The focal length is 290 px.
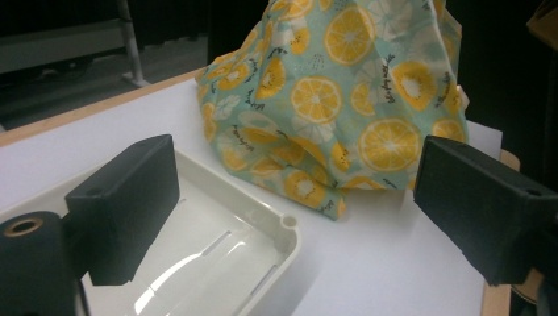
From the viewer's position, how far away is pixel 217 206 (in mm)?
299

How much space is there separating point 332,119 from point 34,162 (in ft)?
1.088

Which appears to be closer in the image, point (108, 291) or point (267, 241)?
point (108, 291)

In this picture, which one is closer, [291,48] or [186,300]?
[186,300]

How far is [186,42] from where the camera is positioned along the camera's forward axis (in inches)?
98.51

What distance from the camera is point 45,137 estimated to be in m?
0.354

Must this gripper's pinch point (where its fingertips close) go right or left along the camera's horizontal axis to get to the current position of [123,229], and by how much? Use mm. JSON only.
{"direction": "left", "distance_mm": 42}

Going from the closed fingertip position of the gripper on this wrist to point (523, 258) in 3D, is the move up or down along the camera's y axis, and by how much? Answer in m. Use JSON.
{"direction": "down", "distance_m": 0.028}

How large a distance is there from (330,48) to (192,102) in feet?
0.904

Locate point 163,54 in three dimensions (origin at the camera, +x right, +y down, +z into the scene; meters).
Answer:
(-0.908, -0.817, 2.242)

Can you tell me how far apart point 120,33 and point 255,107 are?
1.744 metres

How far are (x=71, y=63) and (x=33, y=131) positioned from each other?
6.156 feet

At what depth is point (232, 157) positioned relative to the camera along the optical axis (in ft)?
1.104

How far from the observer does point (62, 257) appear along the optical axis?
0.163 ft

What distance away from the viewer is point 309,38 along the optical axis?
0.872ft

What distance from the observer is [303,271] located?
0.255m

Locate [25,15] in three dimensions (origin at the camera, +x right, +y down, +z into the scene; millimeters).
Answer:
(-1404, -793, 1576)

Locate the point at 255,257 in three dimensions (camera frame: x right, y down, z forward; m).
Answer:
(-0.021, 0.090, 0.258)

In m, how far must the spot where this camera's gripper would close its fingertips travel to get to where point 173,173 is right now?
0.043

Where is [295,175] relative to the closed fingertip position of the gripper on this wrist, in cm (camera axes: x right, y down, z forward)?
(1.3, 2.4, 20.1)

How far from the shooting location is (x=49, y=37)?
1.378 m

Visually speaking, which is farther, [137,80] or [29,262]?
[137,80]

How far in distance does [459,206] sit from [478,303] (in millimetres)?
240

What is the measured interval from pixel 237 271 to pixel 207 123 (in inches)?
7.23

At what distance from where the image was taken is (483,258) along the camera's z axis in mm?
73

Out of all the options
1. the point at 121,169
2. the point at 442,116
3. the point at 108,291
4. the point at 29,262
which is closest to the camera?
the point at 29,262

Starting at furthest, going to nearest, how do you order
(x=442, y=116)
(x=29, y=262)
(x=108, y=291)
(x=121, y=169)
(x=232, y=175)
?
(x=232, y=175), (x=442, y=116), (x=108, y=291), (x=121, y=169), (x=29, y=262)
